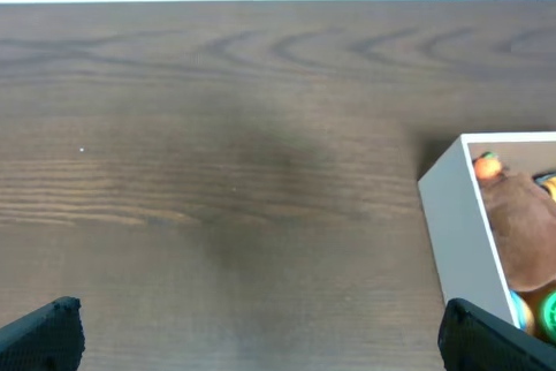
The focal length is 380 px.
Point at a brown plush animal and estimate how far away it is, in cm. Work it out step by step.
Position in the image: (527, 219)
Endpoints: (517, 174), (547, 282)
Apparent size = √((547 - 517)² + (282 - 174)²) = 112 px
True size ≈ 9.7 cm
Depth = focal length · true size / apparent size = 380 · 9.7 / 112 = 32.9 cm
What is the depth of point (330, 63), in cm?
49.9
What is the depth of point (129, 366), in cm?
34.3
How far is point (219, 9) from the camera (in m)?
0.541
